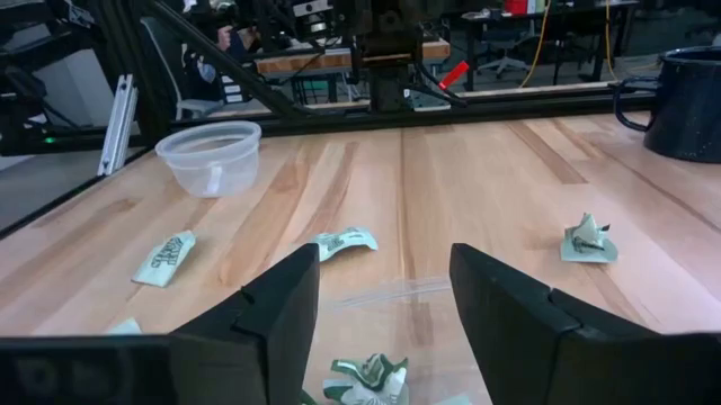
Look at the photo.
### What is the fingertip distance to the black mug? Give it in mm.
379 mm.

